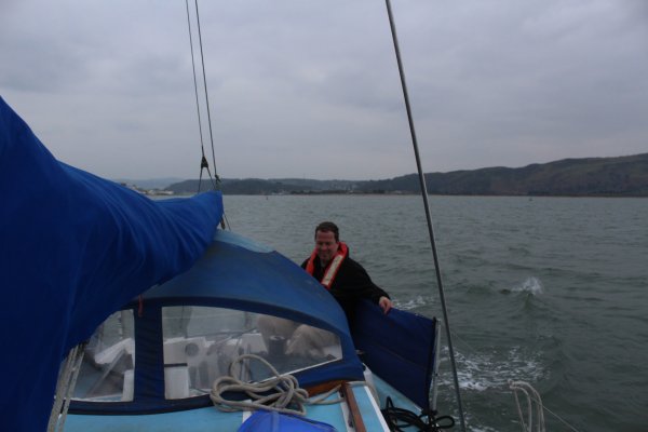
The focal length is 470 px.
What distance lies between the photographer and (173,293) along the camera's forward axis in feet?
8.44

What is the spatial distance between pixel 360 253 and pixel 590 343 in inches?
417

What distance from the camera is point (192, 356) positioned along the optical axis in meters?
2.65

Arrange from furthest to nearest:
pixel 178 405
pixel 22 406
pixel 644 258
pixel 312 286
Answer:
1. pixel 644 258
2. pixel 312 286
3. pixel 178 405
4. pixel 22 406

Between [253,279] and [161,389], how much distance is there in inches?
30.4

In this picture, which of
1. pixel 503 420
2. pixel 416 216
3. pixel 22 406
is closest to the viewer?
pixel 22 406

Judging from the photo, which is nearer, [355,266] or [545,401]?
[355,266]

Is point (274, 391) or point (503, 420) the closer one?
point (274, 391)

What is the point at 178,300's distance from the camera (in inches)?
101

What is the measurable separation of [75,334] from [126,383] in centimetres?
134

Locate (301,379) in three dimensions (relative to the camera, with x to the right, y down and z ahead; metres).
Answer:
(-0.13, 0.95, 2.73)

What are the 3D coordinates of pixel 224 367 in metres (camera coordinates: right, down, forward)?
(-0.57, 0.87, 2.69)

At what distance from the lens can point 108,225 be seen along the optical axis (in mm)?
1289

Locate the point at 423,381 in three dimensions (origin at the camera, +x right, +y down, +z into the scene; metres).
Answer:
(0.74, 1.23, 3.47)

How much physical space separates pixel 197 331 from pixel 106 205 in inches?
61.5

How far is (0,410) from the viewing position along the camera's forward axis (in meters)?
0.88

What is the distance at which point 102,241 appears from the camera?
126 cm

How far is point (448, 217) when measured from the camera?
4012 cm

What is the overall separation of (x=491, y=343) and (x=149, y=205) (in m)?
7.07

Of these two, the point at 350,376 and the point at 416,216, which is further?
the point at 416,216

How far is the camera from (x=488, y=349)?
7496 mm

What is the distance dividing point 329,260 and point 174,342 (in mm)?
1914

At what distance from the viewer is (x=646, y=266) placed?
50.1 feet
